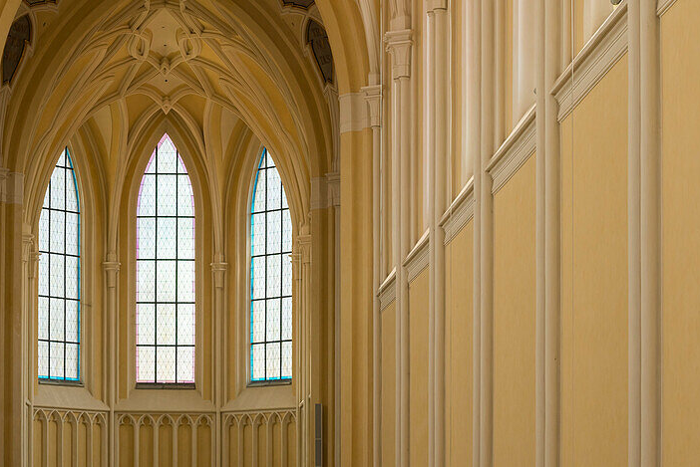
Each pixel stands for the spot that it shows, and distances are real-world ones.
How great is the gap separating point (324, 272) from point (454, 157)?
37.8 ft

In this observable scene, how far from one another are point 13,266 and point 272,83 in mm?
6682

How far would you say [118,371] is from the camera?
33948 millimetres

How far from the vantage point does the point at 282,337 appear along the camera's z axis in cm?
3405

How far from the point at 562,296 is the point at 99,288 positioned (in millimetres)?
25244

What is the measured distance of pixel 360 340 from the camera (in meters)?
20.3

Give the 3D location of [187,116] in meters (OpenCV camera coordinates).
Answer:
(-3.62, -2.61, 34.40)

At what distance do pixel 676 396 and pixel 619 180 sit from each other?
4.97 feet

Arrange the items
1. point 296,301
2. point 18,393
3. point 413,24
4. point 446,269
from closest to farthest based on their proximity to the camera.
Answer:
point 446,269 → point 413,24 → point 18,393 → point 296,301

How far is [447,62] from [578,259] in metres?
6.14

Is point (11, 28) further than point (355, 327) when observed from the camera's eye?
Yes

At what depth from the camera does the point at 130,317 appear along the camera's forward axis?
3433 centimetres

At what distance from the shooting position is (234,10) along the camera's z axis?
25.9 m

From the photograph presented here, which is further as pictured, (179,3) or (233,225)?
(233,225)

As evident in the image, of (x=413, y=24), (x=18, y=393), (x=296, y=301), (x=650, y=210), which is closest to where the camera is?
(x=650, y=210)

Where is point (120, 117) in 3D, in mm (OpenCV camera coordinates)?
(-5127, -2580, 34227)

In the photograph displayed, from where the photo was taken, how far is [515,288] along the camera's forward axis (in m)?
11.5

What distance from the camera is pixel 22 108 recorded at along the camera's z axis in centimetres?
2583

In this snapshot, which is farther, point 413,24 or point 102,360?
point 102,360

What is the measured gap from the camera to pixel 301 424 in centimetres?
3073

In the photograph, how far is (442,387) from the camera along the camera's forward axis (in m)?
14.7

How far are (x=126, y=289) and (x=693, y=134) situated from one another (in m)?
28.2

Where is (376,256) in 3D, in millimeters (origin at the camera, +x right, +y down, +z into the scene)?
(335, 291, 19730)
